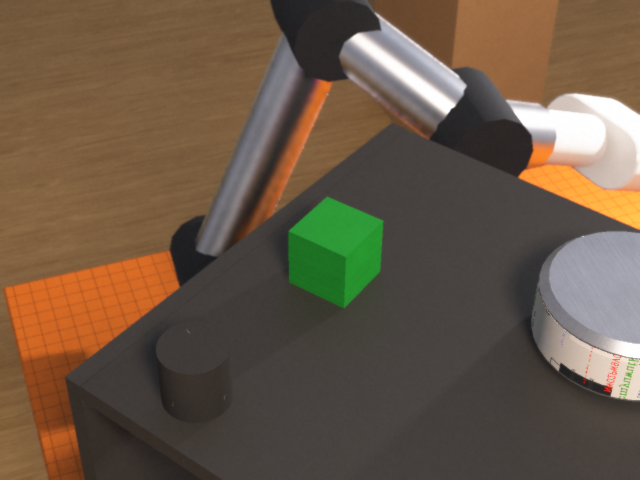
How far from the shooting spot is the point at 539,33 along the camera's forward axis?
2.527 metres

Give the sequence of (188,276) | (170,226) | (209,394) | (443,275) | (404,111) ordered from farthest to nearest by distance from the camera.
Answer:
(170,226) > (188,276) > (404,111) > (443,275) > (209,394)

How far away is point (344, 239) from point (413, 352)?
0.205ft

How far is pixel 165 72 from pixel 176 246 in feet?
7.088

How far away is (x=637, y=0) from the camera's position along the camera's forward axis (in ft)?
11.266

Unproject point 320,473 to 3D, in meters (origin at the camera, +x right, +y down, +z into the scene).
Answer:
(0.000, 0.098, 0.472)

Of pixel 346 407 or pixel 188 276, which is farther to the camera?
pixel 188 276

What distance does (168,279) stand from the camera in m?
1.160

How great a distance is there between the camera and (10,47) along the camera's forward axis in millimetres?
3175

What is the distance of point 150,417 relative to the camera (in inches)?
19.47

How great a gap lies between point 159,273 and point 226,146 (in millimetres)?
1677

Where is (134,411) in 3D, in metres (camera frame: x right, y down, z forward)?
(-0.082, 0.075, 0.497)

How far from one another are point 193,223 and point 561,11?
2608 mm

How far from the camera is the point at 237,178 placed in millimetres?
921

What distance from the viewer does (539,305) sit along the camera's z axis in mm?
516

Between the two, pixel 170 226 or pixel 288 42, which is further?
pixel 170 226

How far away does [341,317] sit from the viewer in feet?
1.786

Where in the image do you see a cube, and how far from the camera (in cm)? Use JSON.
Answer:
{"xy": [335, 251], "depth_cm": 53.1}
